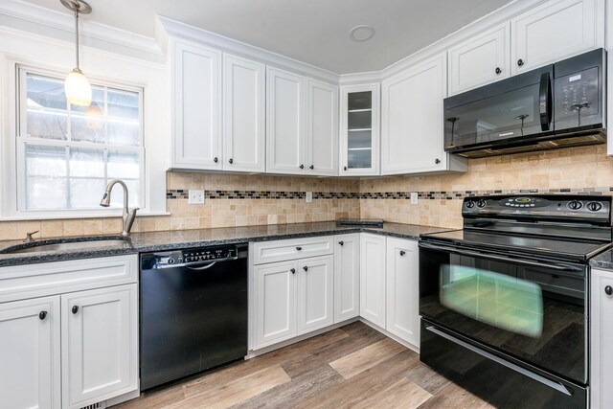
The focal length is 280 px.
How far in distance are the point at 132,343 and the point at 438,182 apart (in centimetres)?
254

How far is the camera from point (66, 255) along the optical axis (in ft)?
4.60

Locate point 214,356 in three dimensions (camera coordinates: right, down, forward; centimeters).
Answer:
(-60, 100, 182)

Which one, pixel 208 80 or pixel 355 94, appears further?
pixel 355 94

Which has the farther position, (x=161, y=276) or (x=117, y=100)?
(x=117, y=100)

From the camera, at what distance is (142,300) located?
159cm

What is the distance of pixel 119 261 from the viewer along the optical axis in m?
1.53

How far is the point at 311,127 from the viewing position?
2545 millimetres

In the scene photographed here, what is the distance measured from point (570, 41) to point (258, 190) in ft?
7.60

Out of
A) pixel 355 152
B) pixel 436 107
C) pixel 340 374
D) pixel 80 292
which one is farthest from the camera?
pixel 355 152

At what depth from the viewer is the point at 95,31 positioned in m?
1.95

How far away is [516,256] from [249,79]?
84.0 inches

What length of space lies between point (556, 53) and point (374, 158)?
138 centimetres

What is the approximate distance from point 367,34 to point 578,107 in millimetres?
1347

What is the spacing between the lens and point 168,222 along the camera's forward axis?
87.4 inches

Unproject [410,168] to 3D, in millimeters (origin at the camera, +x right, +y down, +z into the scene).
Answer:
(889, -311, 2375)

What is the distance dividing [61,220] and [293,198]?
1803mm

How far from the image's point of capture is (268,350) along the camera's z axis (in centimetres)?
210

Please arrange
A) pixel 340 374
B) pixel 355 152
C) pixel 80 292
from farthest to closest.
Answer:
pixel 355 152, pixel 340 374, pixel 80 292

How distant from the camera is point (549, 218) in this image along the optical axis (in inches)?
66.4

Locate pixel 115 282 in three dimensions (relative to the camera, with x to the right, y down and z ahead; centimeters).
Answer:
(-105, 43, 153)

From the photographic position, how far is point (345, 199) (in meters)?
3.19
